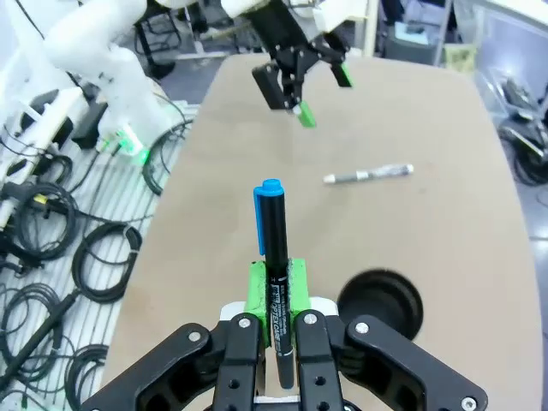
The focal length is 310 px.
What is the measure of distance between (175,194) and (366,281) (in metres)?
0.321

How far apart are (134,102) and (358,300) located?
62.0 cm

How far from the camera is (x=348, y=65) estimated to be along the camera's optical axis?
0.608 meters

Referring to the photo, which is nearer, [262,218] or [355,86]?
[262,218]

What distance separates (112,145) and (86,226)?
210 millimetres

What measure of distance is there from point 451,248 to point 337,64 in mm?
294

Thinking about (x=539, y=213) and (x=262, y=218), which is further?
(x=539, y=213)

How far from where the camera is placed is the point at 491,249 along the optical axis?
363 millimetres

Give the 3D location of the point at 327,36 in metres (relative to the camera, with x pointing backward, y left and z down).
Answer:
(-0.365, -0.070, -0.235)

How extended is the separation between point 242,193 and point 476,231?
35.0 centimetres

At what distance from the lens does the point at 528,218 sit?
125.9 cm

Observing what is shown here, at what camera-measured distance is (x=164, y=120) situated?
0.725m

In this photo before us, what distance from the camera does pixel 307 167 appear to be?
469 millimetres

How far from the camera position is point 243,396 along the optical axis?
7.0 cm

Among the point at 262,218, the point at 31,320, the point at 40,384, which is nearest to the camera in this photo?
the point at 262,218

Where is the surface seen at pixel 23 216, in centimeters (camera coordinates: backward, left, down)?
(-60.0, 63.2, 0.9)

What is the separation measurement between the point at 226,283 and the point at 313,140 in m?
0.268

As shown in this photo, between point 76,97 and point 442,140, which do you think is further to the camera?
point 76,97

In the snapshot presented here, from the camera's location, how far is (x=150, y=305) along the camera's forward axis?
1.237ft

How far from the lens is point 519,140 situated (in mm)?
1499

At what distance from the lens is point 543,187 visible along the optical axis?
4.393ft

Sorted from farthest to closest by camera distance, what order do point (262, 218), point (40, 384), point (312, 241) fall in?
point (40, 384) → point (312, 241) → point (262, 218)

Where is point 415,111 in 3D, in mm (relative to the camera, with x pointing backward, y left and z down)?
(-516, -262, -187)
